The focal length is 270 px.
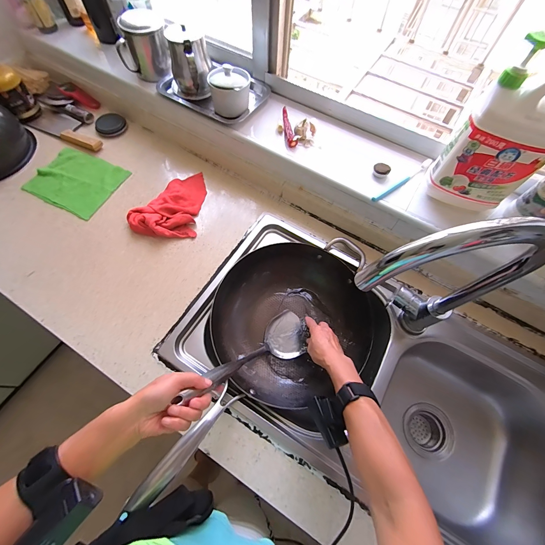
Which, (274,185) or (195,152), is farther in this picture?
(195,152)

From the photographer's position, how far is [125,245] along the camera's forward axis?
0.613 metres

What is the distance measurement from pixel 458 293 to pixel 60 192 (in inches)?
34.37

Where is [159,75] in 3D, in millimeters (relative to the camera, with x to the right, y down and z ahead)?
(-293, -509, 700)

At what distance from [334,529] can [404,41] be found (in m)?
1.352

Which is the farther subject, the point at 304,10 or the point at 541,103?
the point at 304,10

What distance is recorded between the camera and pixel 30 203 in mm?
648

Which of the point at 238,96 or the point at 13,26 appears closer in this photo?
the point at 238,96

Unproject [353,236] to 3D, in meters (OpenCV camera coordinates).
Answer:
(0.191, -0.085, 0.639)

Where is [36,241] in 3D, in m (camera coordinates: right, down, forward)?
(-0.533, -0.069, 0.611)

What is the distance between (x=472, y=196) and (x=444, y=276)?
0.175 metres

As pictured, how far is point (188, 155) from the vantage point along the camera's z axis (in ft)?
2.411

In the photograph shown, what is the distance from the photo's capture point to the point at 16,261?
58.9 cm

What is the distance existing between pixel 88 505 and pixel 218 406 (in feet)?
0.724

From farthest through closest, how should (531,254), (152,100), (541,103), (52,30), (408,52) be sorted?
(408,52), (52,30), (152,100), (541,103), (531,254)

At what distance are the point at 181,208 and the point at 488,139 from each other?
1.961 feet

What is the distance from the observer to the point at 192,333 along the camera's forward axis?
54.2 cm

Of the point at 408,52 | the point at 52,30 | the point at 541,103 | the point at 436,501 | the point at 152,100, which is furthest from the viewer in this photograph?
the point at 408,52

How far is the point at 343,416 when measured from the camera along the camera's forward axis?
1.244ft

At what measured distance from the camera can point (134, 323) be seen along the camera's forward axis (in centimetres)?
53.5

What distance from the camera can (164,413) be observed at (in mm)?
327

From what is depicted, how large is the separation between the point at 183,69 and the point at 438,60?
0.851 meters

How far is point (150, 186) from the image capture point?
0.679 m
